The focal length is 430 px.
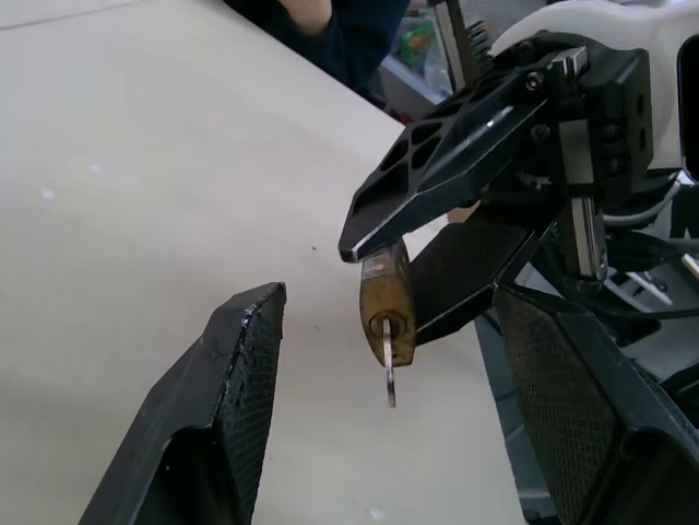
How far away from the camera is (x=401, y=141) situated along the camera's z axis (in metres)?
0.11

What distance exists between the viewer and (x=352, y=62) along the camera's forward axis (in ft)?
2.27

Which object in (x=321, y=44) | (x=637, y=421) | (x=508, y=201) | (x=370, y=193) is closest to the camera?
(x=637, y=421)

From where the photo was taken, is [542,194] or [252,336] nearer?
[252,336]

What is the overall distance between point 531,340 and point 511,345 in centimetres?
1.1

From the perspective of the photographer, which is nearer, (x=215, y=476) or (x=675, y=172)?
(x=215, y=476)

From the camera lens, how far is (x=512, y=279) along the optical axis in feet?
0.40

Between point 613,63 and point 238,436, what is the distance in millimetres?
128

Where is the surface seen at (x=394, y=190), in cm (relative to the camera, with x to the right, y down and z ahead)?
(1.0, -1.6, 9.6)

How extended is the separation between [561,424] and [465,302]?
0.04m

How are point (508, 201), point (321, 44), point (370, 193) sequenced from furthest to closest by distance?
point (321, 44) → point (508, 201) → point (370, 193)

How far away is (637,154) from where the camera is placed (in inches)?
4.69

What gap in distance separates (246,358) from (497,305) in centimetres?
5.7

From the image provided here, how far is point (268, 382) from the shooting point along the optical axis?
0.08 m

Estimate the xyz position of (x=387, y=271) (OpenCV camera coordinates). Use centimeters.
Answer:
(0.8, 0.2, 9.6)

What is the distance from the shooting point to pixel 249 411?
0.228 ft

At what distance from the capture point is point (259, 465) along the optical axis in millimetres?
73

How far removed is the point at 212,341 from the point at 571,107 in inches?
4.22

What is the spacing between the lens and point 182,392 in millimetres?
63

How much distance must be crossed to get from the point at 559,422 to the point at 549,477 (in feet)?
0.04

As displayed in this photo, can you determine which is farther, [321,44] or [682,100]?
[321,44]

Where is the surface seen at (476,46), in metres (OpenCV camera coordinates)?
(0.037, -0.063, 0.124)

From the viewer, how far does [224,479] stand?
0.06m
